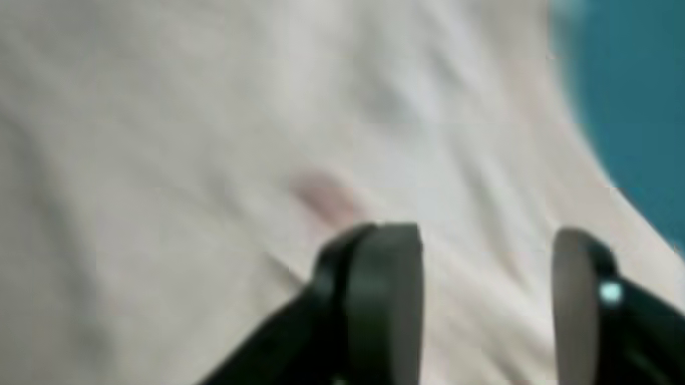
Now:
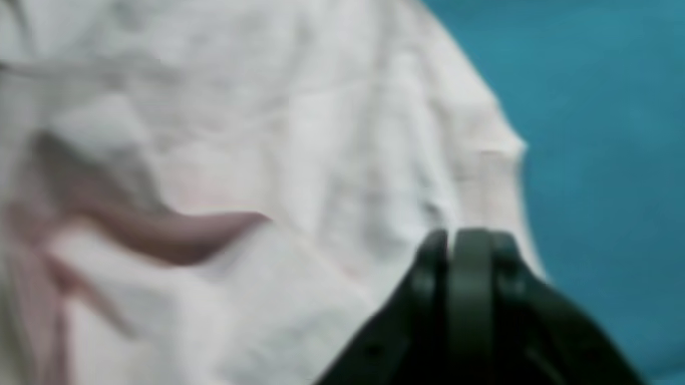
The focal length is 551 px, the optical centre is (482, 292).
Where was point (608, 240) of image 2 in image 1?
[651, 67]
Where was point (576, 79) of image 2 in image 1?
out of view
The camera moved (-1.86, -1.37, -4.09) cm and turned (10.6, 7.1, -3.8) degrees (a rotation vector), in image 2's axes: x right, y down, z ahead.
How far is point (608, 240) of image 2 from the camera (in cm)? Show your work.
Match in image 1: (651, 67)
Lens distortion: small
With the camera's turn undone = (651, 67) rotated by (-10.6, -7.1, 3.8) degrees = (582, 192)
Parallax in y = 192 - 240 = -48 px
Pixels from centre = 192 - 292 = -100 px
Depth = (focal length · move down - pixels from centre · move ahead) / parallax = (551 · (-1.37) - (-100) · (-4.09)) / (-48) = (-754.87 - 409) / (-48) = -1163.87 / (-48) = 24.2 cm
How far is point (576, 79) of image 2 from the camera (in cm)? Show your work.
Match in image 1: out of view, so can't triangulate
Depth ≈ 26.3 cm
